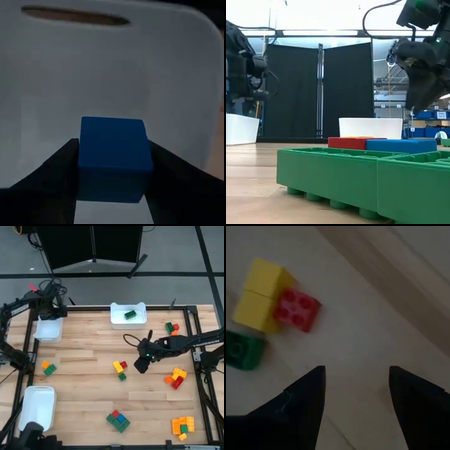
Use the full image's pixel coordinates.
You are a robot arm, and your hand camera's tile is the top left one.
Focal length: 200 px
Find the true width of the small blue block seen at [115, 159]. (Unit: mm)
Width-wise, the small blue block seen at [115, 159] comes in at 30 mm.
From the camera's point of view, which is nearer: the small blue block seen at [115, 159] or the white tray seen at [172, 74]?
Of the small blue block seen at [115, 159] and the white tray seen at [172, 74], nearest the camera position is the small blue block.
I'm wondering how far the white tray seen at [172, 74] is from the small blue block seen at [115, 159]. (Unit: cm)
The distance from the small blue block seen at [115, 159] to the white tray seen at [172, 74] is 12.1 cm.
